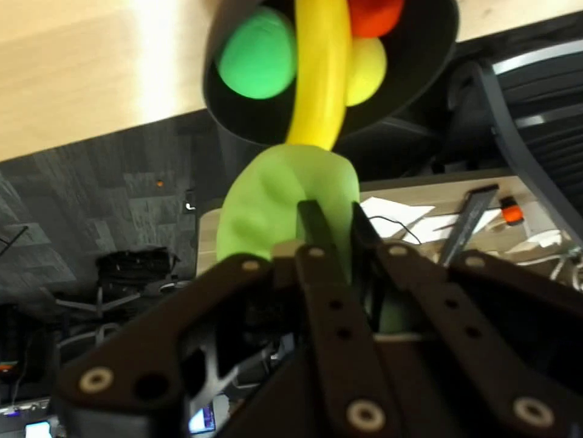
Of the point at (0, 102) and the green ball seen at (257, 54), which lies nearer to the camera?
green ball seen at (257, 54)
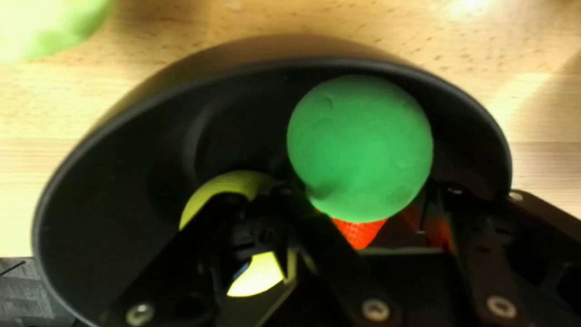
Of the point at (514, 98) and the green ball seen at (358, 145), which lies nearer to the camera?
green ball seen at (358, 145)
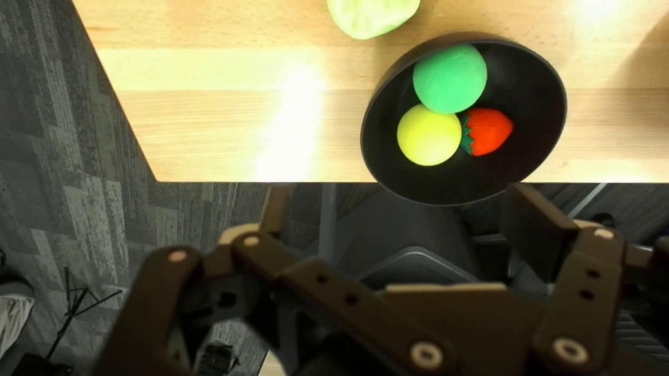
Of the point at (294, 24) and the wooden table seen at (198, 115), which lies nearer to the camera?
point at (294, 24)
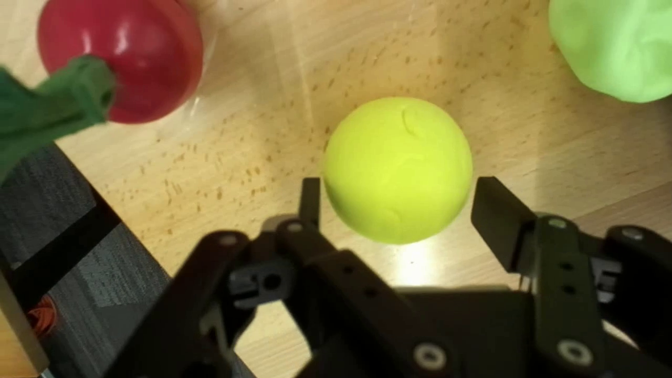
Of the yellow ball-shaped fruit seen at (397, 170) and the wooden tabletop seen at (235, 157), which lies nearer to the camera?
yellow ball-shaped fruit
